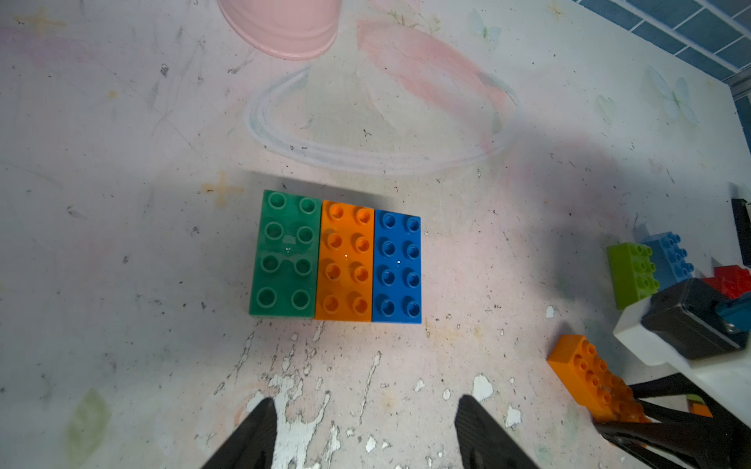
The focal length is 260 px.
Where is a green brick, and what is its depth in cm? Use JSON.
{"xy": [285, 271], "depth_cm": 13.9}
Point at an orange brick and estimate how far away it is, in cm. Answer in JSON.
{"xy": [345, 255], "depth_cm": 15.1}
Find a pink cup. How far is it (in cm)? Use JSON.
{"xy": [288, 28], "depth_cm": 18.7}
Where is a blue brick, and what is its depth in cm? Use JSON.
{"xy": [397, 279], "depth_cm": 15.7}
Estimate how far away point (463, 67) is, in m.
0.270
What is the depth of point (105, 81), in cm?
16.6
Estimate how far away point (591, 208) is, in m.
0.289
